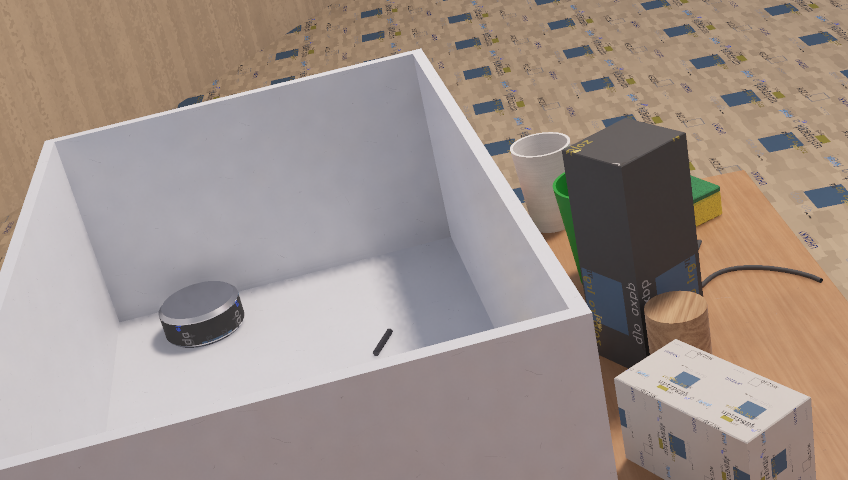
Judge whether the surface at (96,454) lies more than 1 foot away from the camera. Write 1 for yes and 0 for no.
1
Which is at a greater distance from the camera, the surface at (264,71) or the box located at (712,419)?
the surface at (264,71)
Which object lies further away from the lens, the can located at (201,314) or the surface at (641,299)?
the can located at (201,314)
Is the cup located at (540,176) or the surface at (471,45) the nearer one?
the cup located at (540,176)
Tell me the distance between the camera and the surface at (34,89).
~13.0 feet
